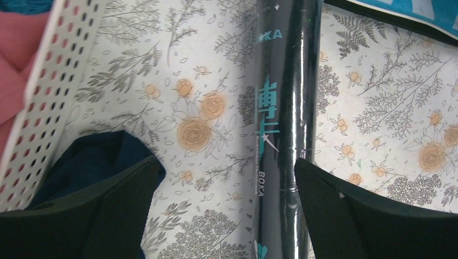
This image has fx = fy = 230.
**Question:** How far is the blue cover at (436, 12) from my fingertips?
A) 0.76 m B) 0.30 m C) 0.47 m
**Answer:** B)

**Question:** How deep is the black tube at (288, 17) relative to the fingertips, in the gripper's pointing direction?
A) 0.07 m B) 0.13 m
**Answer:** B)

**Question:** For alignment with the black tube at (288, 17), would you move the gripper left or right?
A) left B) right
**Answer:** B)

